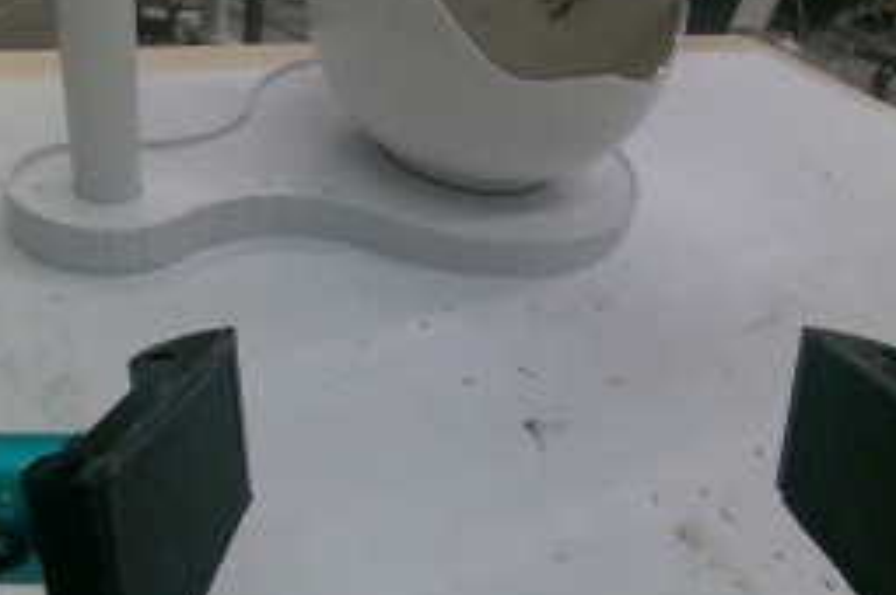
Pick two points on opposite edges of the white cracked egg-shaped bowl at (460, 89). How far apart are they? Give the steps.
Physical size ≈ 12.6 cm
Edge pixels: (323, 70), (666, 70)
Size in pixels = 666 - 323 = 343 px
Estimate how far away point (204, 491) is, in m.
0.086
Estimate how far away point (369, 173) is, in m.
0.287
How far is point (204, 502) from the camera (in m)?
0.086
